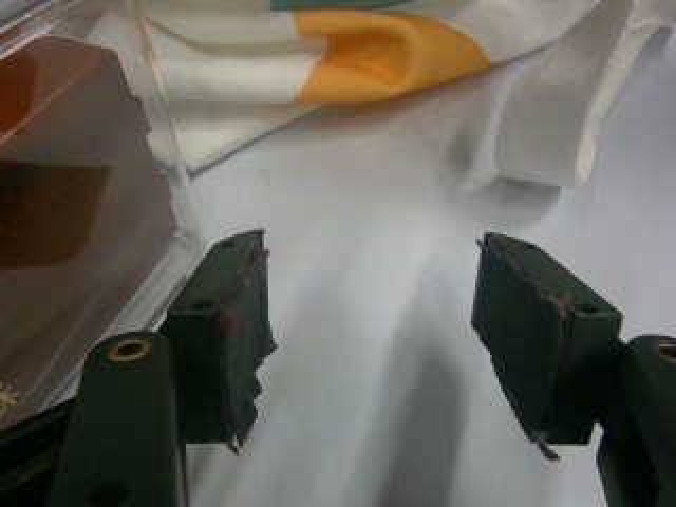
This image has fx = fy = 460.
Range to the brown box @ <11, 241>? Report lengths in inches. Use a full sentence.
The camera is separated from the brown box @ <11, 241> by 3.0 inches.
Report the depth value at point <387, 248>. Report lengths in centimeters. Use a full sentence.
The range from the camera to point <387, 248> is 13.8 centimeters.
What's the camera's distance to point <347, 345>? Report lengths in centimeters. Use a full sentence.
From the lens, point <347, 345> is about 11.9 centimeters away.
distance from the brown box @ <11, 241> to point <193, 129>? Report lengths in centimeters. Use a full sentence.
Measured in 3D, the distance from the brown box @ <11, 241> to point <193, 129> is 7.6 centimeters.
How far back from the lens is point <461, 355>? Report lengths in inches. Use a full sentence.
The estimated depth of point <461, 355> from the camera is 4.7 inches.
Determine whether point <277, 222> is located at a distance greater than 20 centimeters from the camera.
no
